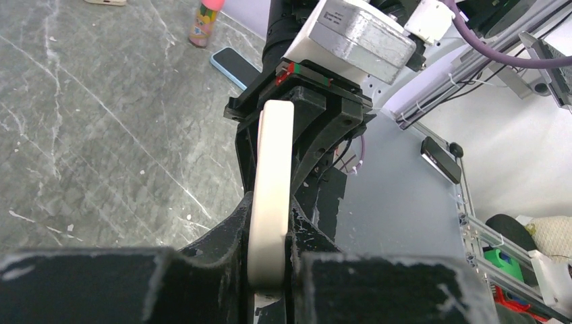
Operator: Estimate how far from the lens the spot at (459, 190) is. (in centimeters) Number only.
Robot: 85.1
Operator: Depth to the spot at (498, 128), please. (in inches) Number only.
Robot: 41.6
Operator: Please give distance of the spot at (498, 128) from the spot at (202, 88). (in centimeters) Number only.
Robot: 106.5
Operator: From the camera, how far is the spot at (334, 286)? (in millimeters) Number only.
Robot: 32
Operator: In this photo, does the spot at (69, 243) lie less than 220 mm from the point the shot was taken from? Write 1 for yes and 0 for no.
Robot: 0
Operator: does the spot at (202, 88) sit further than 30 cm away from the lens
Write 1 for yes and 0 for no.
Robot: 1
